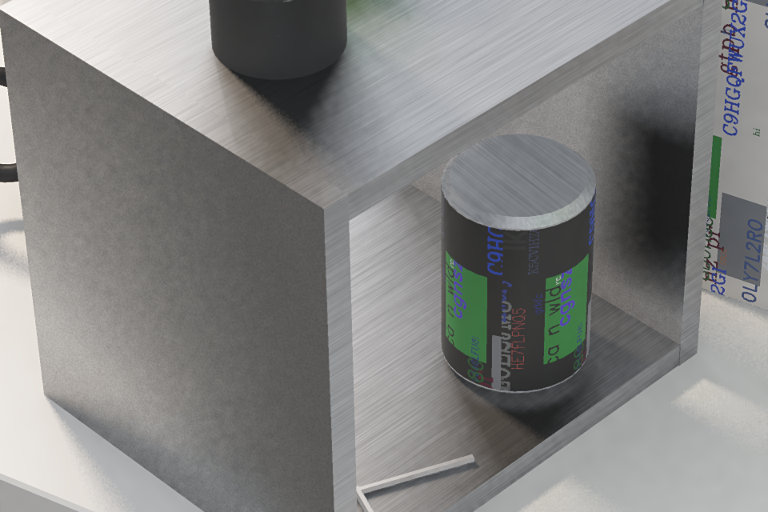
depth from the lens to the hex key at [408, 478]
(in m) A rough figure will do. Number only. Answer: 1.3
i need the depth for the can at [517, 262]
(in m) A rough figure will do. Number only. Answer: 1.3
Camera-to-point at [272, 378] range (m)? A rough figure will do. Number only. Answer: 1.2
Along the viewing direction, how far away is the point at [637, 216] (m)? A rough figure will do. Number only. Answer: 1.4
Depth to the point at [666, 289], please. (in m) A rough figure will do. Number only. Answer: 1.4
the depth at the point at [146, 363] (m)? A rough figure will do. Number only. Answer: 1.3
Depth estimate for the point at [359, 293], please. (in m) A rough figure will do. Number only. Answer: 1.4
